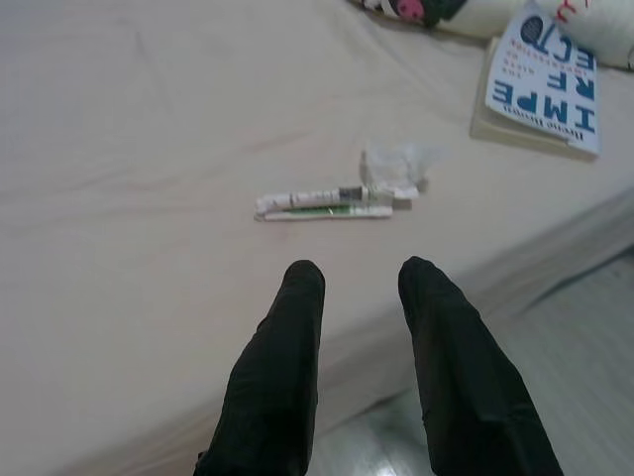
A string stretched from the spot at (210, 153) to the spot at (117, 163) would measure 11.3cm.
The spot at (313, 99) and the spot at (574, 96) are 33.1cm apart.
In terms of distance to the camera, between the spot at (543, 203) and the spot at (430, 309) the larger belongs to the spot at (543, 203).
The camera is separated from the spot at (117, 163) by 48.3cm.
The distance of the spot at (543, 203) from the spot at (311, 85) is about 32.4cm.
